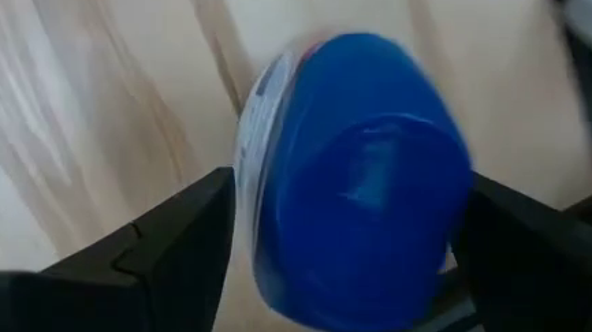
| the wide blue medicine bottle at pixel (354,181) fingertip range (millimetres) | 29 |
